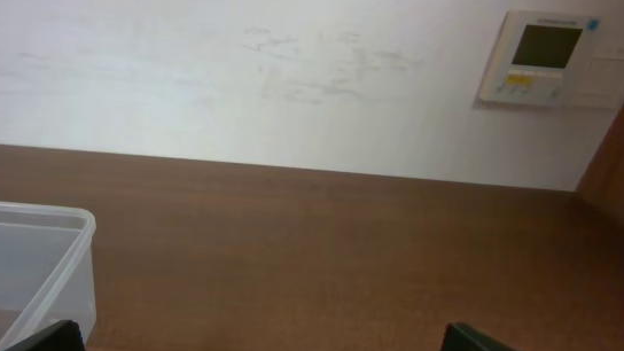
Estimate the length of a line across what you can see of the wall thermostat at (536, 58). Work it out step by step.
Real size ≈ 14.2 cm
Edge pixels: (492, 55), (587, 62)
Size in pixels = √((587 − 492)² + (62 − 55)²) = 95 px
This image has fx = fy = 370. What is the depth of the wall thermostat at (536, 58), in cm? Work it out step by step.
Distance from the camera = focal length × real size / size in pixels = 370 × 14.2 / 95 = 55.3 cm
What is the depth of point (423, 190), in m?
0.60
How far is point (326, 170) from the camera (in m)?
0.64
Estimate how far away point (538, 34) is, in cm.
52.3
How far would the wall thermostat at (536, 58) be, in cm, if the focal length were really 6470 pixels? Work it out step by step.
Distance from the camera = focal length × real size / size in pixels = 6470 × 14.2 / 95 = 967.1 cm
